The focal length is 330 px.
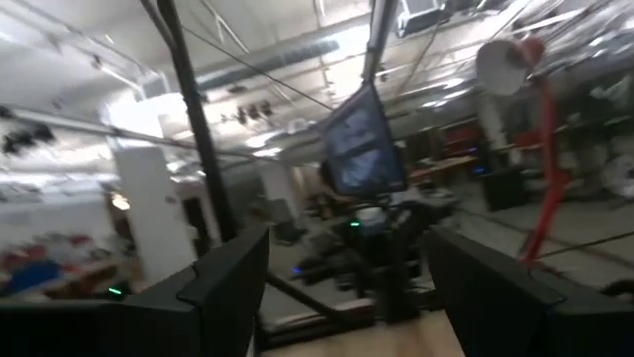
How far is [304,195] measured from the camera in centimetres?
555.5

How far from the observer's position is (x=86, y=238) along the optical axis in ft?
13.91

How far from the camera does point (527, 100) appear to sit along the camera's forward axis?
17.425 ft

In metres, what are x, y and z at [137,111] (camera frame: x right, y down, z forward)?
(-2.145, -0.800, 3.869)

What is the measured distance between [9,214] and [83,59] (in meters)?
2.19

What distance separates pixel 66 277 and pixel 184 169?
6.657 ft

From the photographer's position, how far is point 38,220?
388.9 cm

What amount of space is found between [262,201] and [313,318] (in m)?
4.67

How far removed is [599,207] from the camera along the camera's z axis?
3924 millimetres

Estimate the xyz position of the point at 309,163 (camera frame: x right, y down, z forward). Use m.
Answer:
(-0.130, -0.255, 5.583)

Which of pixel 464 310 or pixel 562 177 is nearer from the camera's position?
pixel 464 310

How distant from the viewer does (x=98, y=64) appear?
2985 mm

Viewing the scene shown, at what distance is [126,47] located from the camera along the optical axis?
3.00 meters

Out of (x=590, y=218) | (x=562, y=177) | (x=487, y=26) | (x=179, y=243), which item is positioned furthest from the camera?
(x=487, y=26)

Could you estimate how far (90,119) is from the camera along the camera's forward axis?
3651 mm

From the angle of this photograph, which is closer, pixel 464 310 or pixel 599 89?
pixel 464 310

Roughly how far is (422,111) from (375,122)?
4.83m

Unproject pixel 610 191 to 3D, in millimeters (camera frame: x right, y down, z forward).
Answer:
(3820, 169, 4166)

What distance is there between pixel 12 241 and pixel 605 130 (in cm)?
759.0

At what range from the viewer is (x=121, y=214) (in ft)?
14.99

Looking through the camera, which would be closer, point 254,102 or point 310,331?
point 310,331

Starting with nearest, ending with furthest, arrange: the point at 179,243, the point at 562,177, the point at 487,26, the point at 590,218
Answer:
the point at 562,177 → the point at 590,218 → the point at 179,243 → the point at 487,26

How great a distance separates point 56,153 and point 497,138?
6.53m
